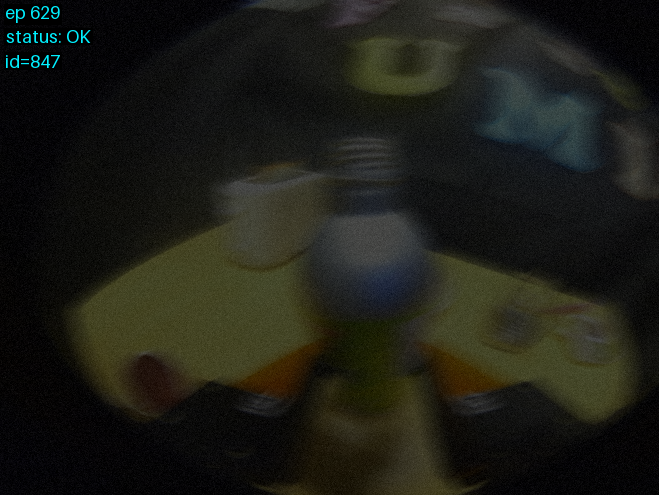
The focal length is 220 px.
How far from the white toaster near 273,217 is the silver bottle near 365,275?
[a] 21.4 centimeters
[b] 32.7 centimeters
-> [b] 32.7 centimeters
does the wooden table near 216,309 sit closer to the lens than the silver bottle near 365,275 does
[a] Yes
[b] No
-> [b] No
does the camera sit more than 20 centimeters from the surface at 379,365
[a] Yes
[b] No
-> [b] No
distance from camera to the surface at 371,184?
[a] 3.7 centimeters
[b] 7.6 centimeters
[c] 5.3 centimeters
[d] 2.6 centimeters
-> [b] 7.6 centimeters
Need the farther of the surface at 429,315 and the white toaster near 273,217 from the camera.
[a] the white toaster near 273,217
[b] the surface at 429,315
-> [a] the white toaster near 273,217
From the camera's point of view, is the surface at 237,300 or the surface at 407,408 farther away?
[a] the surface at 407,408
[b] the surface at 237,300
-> [b] the surface at 237,300
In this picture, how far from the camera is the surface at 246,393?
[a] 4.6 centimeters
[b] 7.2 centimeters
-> [b] 7.2 centimeters
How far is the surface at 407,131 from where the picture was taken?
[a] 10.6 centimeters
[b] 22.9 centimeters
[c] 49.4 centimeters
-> [c] 49.4 centimeters
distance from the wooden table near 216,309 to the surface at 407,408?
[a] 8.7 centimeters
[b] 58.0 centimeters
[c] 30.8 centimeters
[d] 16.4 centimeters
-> [c] 30.8 centimeters
